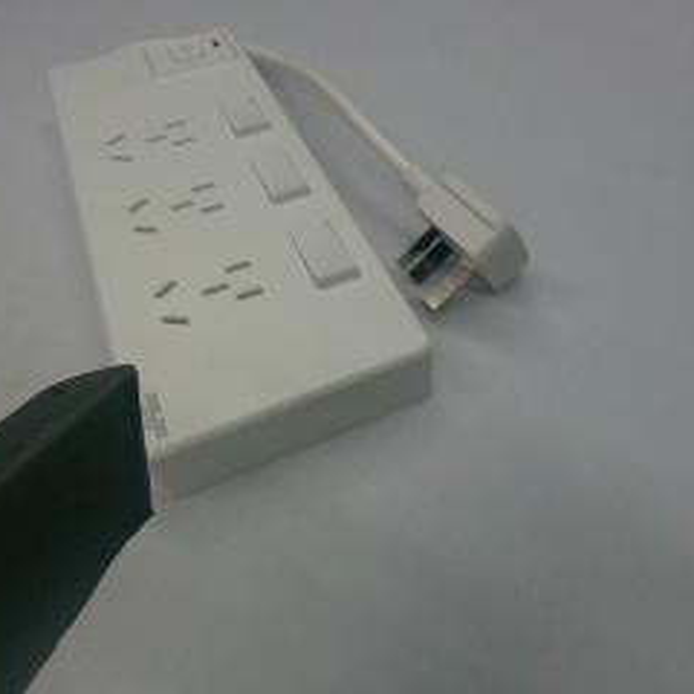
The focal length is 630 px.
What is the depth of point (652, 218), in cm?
24.6
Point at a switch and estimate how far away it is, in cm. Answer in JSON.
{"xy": [322, 250], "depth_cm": 20.1}
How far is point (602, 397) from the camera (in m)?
0.196
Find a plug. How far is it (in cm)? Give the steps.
Location: (469, 247)
Edge pixels: (420, 192), (476, 276)
Size in the image = √((476 - 420)² + (276 - 192)²) = 101 px
Actual size ≈ 3.4 cm
Depth = focal length × actual size / size in the image = 630 × 3.4 / 101 = 21.2 cm
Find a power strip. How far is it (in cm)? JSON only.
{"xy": [270, 336], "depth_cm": 18.3}
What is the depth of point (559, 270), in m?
0.230
